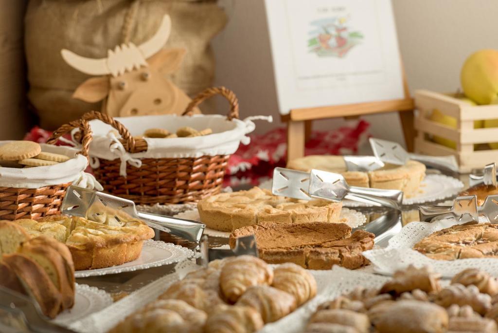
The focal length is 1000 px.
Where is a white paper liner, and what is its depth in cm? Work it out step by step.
Pixel: (344, 216)
Edge pixels: (174, 216), (366, 218)
Size in the image = sqrt((366 - 174)**2 + (218 - 216)**2) = 192 px
Actual size ~ 33.4 cm
Depth = focal length * actual size / size in the image = 1000 * 33.4 / 192 = 174.0 cm
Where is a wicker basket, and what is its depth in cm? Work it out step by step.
Pixel: (165, 169)
Edge pixels: (99, 181), (229, 156)
Size in the image = sqrt((229 - 99)**2 + (181 - 156)**2) = 132 px
Actual size ~ 24.3 cm
Depth = focal length * actual size / size in the image = 1000 * 24.3 / 132 = 184.1 cm
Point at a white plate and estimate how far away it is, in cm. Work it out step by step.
Pixel: (425, 194)
Edge pixels: (259, 186), (462, 188)
Size in the image = sqrt((462 - 259)**2 + (188 - 186)**2) = 203 px
Actual size ~ 39.7 cm
Depth = focal length * actual size / size in the image = 1000 * 39.7 / 203 = 195.6 cm
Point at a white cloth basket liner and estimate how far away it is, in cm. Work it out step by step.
Pixel: (174, 146)
Edge pixels: (92, 140), (254, 128)
Size in the image = sqrt((254 - 92)**2 + (140 - 128)**2) = 162 px
Actual size ~ 29.7 cm
Depth = focal length * actual size / size in the image = 1000 * 29.7 / 162 = 183.3 cm
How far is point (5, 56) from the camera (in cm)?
248.7
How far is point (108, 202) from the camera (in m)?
1.546
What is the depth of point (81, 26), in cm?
232.1
